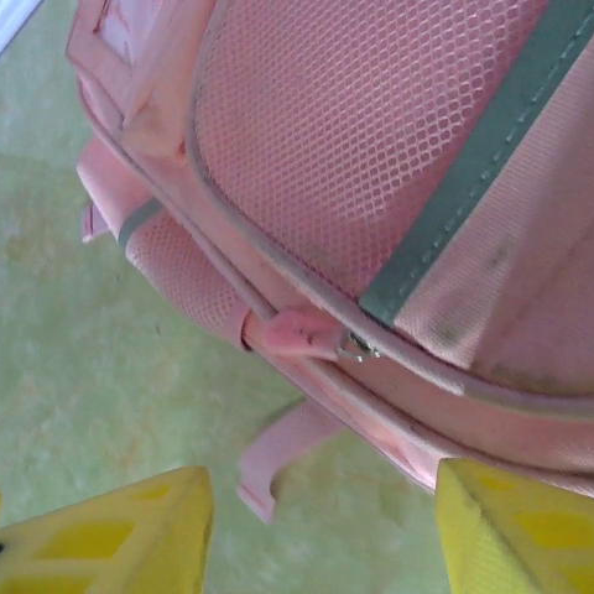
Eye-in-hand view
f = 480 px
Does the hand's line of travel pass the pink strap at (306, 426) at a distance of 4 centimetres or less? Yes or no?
no

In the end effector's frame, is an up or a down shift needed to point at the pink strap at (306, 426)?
down

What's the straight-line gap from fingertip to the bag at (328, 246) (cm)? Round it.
6

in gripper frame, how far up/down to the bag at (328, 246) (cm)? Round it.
up: 3

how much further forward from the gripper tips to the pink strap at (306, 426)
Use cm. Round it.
13

